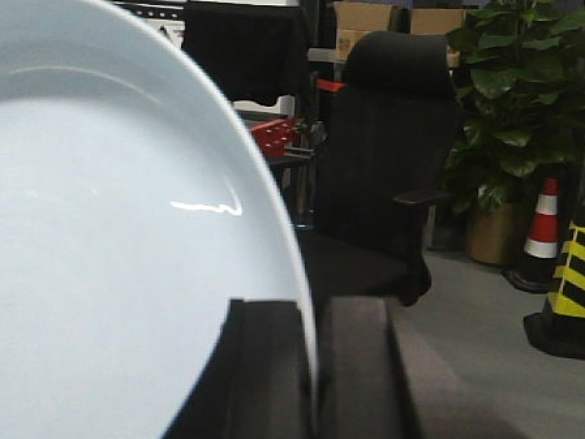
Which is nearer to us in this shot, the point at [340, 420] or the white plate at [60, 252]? the point at [340, 420]
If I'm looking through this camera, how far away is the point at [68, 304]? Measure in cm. 16.5 centimeters
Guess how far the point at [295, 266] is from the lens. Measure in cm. 14.0 centimeters
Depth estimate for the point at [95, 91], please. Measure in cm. 17.0 centimeters
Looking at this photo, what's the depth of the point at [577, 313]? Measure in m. 2.275 meters
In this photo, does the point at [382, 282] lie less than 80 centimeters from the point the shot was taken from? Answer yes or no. no
